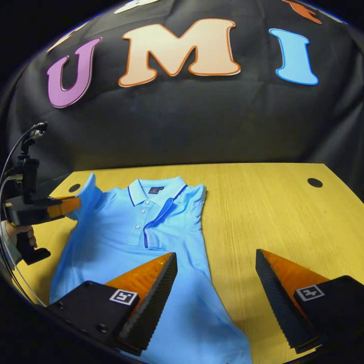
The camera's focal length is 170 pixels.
When you look at this photo, can you tell me which of the two, the spot at 176,209 or the light blue polo shirt at 119,238, is positioned farther away from the camera that took it?
[A] the spot at 176,209
[B] the light blue polo shirt at 119,238
=> [A]
When you look at this photo, can you tell me which of the two, the spot at 252,256 or the spot at 152,86, is positioned farther away from the camera that took it?
[A] the spot at 152,86
[B] the spot at 252,256
=> [A]
When you look at this photo, can you tell me which of the two, the table at 297,228 or the spot at 306,241, is positioned farther away from the camera that took it?
[A] the table at 297,228
[B] the spot at 306,241
=> [A]
When you look at this photo, can you tell me which of the two, the spot at 179,263 or the spot at 312,163, is positioned farther away from the camera that took it?
[A] the spot at 312,163
[B] the spot at 179,263
=> [A]
What's the depth of the spot at 176,144 in this frame?
[A] 35 cm
[B] 52 cm
=> [B]
What is the distance between the light blue polo shirt at 119,238 and the table at 297,228, measured point to point?
[A] 59 cm
[B] 92 cm
[C] 25 cm
[D] 38 cm
=> [D]
